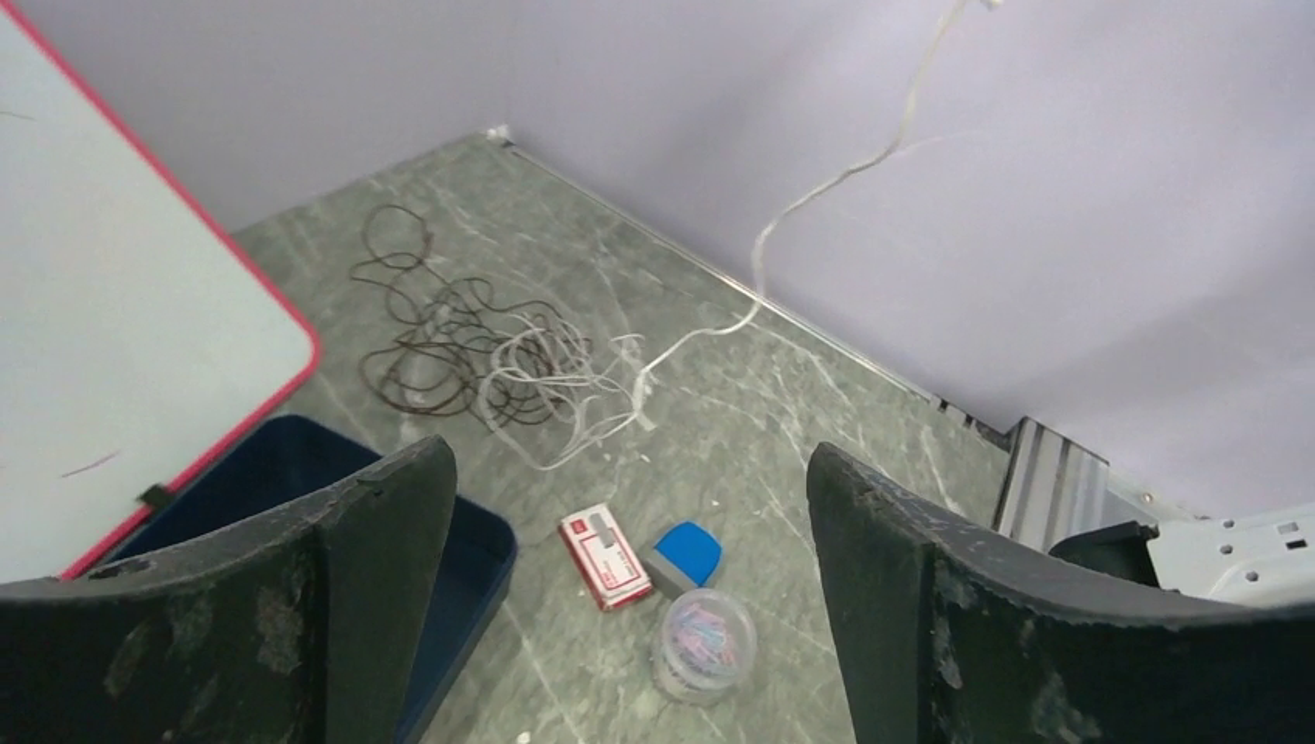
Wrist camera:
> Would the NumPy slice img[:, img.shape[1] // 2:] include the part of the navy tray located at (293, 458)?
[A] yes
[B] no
B
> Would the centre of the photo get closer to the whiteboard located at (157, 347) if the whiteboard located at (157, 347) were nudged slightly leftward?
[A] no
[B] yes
A
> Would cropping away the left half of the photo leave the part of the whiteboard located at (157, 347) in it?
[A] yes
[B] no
B
